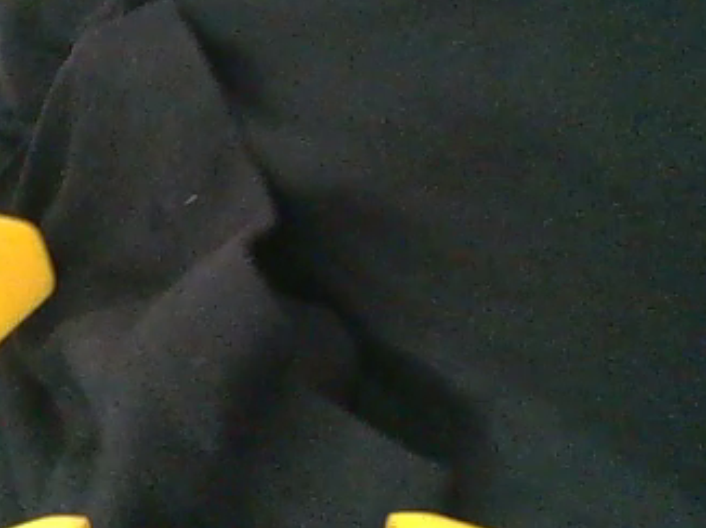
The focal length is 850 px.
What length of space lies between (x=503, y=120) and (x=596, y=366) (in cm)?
4.7

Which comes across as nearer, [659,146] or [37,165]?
[659,146]

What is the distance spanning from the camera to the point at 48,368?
18.9cm

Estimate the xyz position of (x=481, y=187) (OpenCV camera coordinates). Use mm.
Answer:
(23, -14, 159)

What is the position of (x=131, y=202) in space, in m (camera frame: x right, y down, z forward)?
(-0.049, -0.014, 0.182)

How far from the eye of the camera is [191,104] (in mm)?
183

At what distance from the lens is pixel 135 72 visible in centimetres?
18.9

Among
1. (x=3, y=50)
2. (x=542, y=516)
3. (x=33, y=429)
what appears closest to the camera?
(x=542, y=516)

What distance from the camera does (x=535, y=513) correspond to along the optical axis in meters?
0.143

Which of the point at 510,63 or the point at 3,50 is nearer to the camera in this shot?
the point at 510,63

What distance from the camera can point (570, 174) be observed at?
15.0cm

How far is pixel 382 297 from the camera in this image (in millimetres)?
164

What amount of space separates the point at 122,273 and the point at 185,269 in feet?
0.061

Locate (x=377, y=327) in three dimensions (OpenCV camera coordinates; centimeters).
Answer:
(0.4, 1.2, 16.3)

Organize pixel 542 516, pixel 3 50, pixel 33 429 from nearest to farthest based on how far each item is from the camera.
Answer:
pixel 542 516 < pixel 33 429 < pixel 3 50

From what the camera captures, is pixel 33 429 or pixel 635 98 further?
pixel 33 429

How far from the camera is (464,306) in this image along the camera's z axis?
156 millimetres

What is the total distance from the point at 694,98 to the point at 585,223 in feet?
0.083

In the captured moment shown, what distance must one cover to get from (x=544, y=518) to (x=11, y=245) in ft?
0.354

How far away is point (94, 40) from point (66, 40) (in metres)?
0.033

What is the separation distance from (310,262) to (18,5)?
0.127 metres

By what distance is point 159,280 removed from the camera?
0.174m

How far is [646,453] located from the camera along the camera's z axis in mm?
136
